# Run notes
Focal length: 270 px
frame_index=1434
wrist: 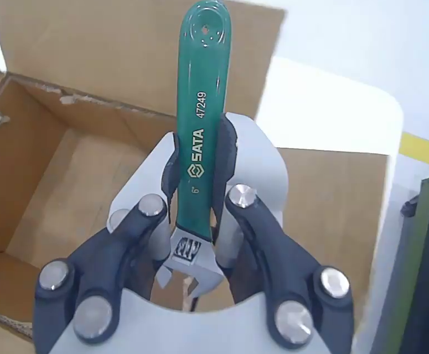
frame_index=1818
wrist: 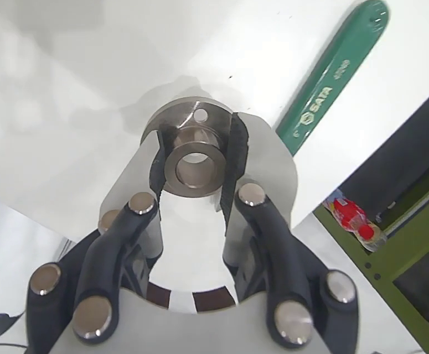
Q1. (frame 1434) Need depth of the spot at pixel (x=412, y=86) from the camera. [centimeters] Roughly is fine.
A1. ~115cm.

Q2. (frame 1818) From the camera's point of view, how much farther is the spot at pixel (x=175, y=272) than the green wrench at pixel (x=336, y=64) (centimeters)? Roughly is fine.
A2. ~7cm.

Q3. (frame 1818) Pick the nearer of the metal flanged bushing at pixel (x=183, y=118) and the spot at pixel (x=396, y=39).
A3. The metal flanged bushing at pixel (x=183, y=118).

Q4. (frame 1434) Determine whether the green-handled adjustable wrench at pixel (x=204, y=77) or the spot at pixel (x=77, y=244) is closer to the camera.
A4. The green-handled adjustable wrench at pixel (x=204, y=77).

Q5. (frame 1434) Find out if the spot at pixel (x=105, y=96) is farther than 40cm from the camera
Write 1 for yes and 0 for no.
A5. 0

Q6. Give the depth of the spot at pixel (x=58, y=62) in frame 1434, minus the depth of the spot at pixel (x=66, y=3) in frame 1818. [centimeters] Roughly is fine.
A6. 15cm.

